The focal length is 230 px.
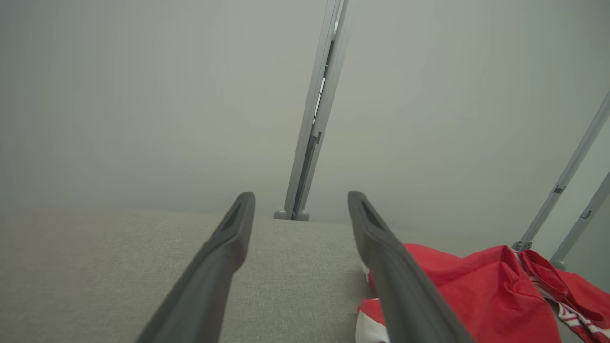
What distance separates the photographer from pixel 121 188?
62.4cm

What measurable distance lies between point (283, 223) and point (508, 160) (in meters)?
0.857

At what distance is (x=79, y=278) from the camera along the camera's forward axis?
0.772 feet

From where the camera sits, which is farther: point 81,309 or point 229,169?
point 229,169

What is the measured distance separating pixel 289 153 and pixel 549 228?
109.4 cm

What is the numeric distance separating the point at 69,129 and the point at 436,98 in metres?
0.979

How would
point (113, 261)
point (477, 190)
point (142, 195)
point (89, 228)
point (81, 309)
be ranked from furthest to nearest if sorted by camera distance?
1. point (477, 190)
2. point (142, 195)
3. point (89, 228)
4. point (113, 261)
5. point (81, 309)

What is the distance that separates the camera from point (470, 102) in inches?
27.84

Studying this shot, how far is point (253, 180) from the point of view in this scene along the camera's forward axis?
68.6 cm

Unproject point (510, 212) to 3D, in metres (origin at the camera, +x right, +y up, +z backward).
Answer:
(0.812, -0.122, -0.899)

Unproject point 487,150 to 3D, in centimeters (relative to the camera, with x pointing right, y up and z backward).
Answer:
(61.9, 10.7, -77.9)

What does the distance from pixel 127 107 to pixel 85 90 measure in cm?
9.3

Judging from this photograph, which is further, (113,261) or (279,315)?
(113,261)

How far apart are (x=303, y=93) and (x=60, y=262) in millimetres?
560

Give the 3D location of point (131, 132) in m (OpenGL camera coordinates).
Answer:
(-0.431, 0.124, -0.574)

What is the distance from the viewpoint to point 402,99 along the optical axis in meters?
0.676

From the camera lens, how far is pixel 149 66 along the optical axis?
527 mm

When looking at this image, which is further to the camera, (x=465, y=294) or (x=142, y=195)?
(x=142, y=195)

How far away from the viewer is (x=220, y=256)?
0.073 m

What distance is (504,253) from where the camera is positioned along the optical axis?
243 mm

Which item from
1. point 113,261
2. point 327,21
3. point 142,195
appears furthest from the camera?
point 142,195

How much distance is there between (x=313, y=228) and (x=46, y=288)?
0.356 m

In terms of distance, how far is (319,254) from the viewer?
36.0cm
